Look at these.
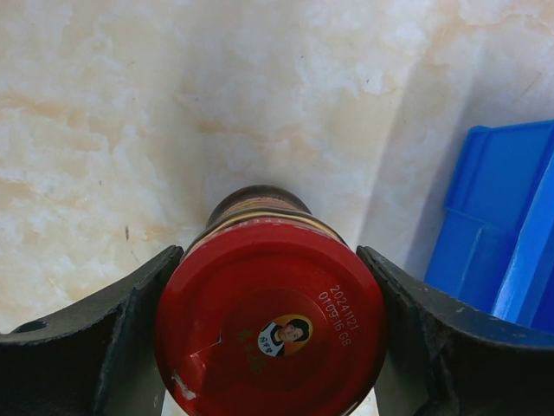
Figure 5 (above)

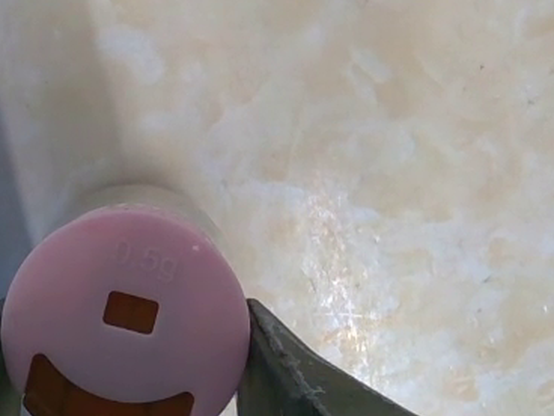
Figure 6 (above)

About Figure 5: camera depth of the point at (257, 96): 22.4 centimetres
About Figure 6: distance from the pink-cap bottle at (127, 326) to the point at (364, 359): 13.8 centimetres
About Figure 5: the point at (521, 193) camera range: 17.1 centimetres
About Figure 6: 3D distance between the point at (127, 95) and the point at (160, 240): 11.9 centimetres
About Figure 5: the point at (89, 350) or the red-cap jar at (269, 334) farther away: the red-cap jar at (269, 334)
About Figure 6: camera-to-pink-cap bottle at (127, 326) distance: 11.4 centimetres
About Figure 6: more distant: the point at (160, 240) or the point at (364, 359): the point at (364, 359)
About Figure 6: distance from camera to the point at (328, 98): 23.1 centimetres
